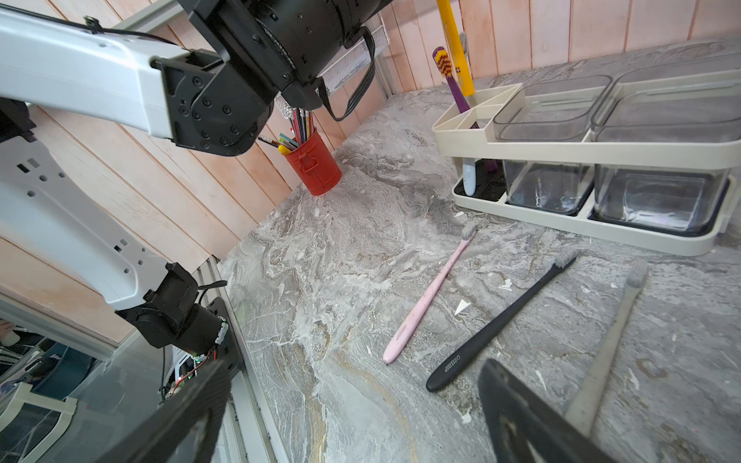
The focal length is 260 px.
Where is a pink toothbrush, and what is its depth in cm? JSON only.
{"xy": [400, 340], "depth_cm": 28.0}
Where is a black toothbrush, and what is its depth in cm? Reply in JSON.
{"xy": [461, 357], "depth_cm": 23.9}
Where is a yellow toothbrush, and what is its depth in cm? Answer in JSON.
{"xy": [464, 68], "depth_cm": 28.8}
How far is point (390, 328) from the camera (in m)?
0.303
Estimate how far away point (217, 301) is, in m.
0.515
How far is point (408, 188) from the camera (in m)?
0.462
